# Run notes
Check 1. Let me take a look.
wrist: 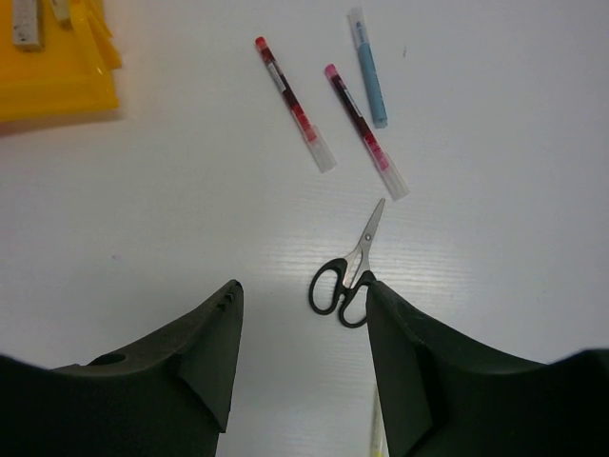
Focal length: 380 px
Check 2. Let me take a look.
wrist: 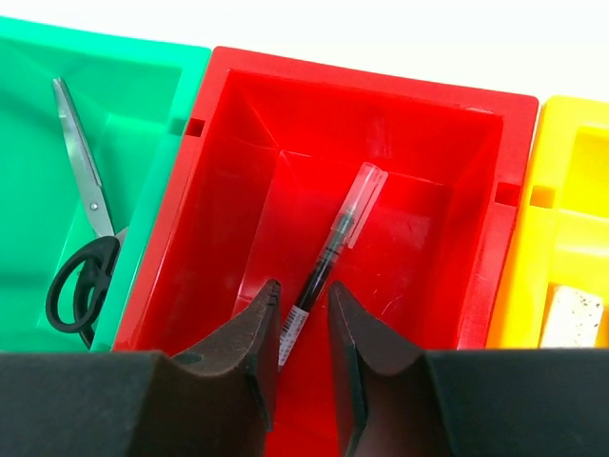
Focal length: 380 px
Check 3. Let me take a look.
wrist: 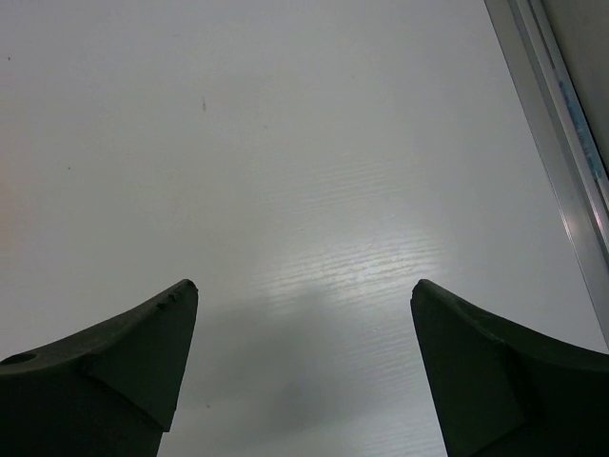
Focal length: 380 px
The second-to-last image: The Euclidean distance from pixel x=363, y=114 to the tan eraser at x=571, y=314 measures 5.0 in.
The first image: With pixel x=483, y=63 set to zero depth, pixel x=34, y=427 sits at -12.6 in.
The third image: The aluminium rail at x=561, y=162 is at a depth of 12.5 in.
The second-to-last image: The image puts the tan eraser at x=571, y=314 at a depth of 6.4 in.
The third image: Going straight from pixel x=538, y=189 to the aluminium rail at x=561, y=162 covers 1.6 in.
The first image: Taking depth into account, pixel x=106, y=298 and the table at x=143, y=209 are 3.1 in apart.
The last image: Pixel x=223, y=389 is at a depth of 10.8 in.
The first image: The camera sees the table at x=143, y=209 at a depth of 12.5 in.
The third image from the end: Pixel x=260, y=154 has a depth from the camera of 13.1 in.
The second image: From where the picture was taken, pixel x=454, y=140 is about 5.8 in away.
